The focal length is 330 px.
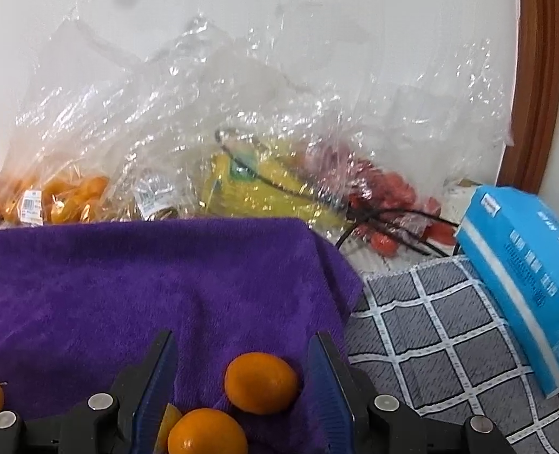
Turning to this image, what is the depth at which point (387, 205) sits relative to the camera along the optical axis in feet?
0.931

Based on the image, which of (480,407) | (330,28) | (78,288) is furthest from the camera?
(78,288)

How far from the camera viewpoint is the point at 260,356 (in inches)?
6.02

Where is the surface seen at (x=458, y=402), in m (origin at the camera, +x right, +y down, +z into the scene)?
(0.108, 0.098, 0.154)

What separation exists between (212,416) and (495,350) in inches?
6.93

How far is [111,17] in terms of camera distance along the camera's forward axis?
0.289 metres

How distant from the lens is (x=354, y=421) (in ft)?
0.224

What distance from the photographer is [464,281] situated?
0.219 m

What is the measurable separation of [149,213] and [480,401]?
0.291 metres

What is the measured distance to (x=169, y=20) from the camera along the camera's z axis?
1.000ft

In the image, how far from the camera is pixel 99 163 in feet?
1.036

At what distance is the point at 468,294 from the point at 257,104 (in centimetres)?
22.4

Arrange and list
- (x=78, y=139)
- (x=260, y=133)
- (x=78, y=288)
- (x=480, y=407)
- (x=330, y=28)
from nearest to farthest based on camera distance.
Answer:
1. (x=480, y=407)
2. (x=330, y=28)
3. (x=78, y=288)
4. (x=260, y=133)
5. (x=78, y=139)

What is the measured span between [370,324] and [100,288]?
200 mm

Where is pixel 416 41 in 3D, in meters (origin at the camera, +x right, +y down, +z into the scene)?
(0.174, -0.230, 0.342)

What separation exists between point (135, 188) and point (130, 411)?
0.851 ft

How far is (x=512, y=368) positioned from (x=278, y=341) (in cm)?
15.4

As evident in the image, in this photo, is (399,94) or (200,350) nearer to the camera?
(200,350)

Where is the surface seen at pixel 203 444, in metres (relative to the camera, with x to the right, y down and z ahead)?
(-0.029, 0.088, 0.112)

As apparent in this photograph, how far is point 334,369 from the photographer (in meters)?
0.090

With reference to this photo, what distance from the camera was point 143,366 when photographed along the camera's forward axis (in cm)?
8.5

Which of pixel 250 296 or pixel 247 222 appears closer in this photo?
pixel 250 296

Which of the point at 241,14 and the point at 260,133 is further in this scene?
the point at 241,14
